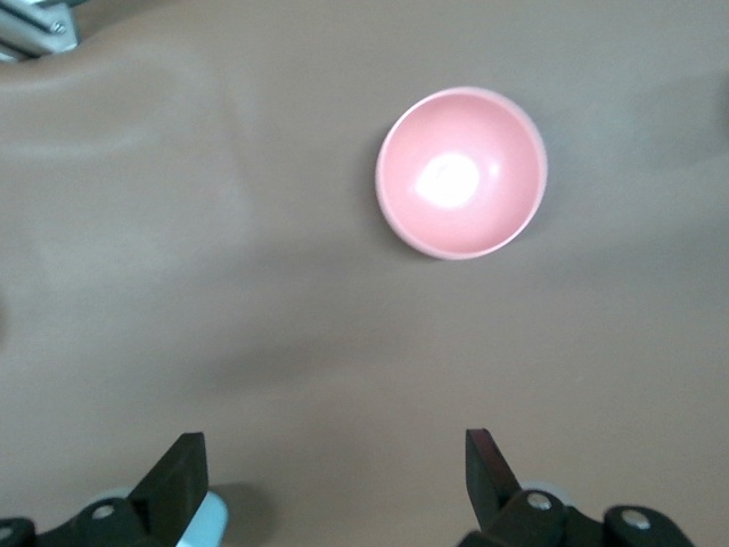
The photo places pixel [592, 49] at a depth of 388 mm.
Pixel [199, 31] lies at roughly 408 mm from the camera.
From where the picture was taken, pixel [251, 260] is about 435 mm away.
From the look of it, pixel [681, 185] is 399 mm from the camera.
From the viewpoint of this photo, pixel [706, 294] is 411 mm away.
